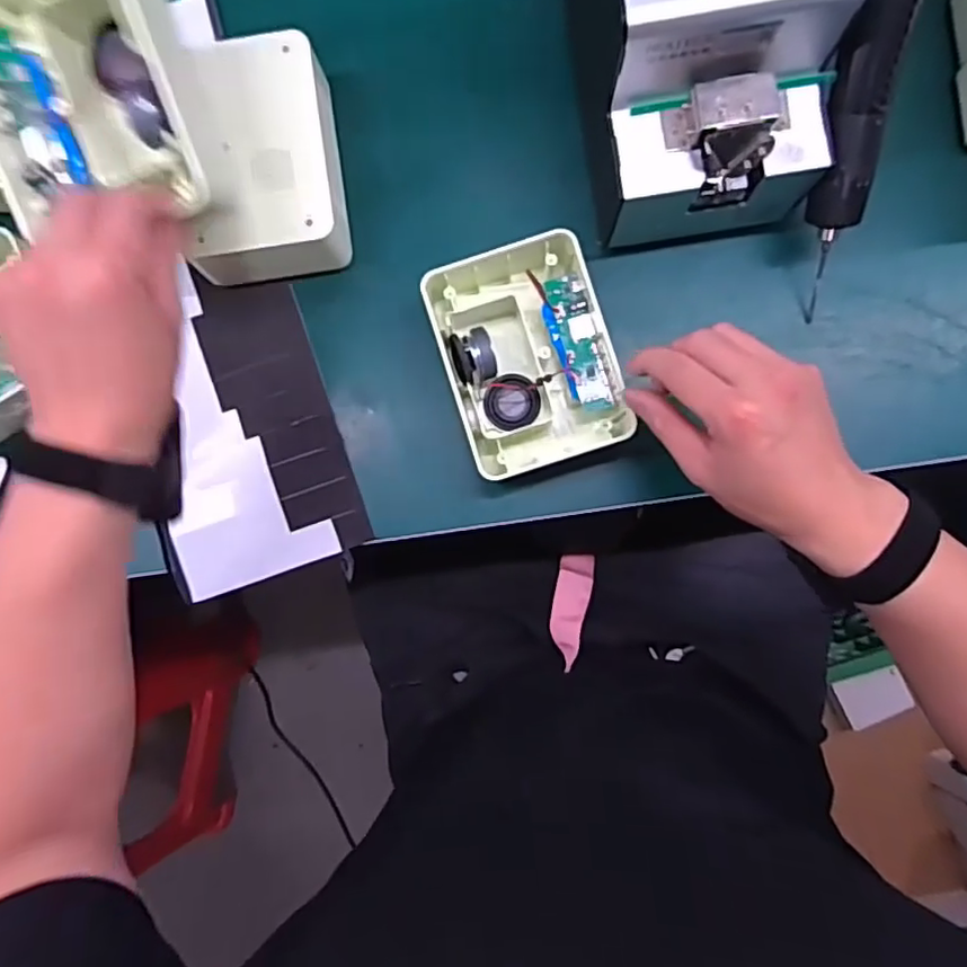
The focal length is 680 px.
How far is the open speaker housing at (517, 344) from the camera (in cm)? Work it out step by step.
Edge pixels: (494, 248), (563, 460)
True size ≈ 15.1 cm
Apparent size = √((563 − 494)² + (460 − 248)²) = 223 px
Depth = focal length × true size ÷ apparent size = 680 × 15.1 ÷ 223 = 46.0 cm
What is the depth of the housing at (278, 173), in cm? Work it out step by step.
Edge pixels: (250, 36), (273, 280)
True size ≈ 16.8 cm
Apparent size = √((273 − 250)² + (280 − 36)²) = 245 px
Depth = focal length × true size ÷ apparent size = 680 × 16.8 ÷ 245 = 46.6 cm
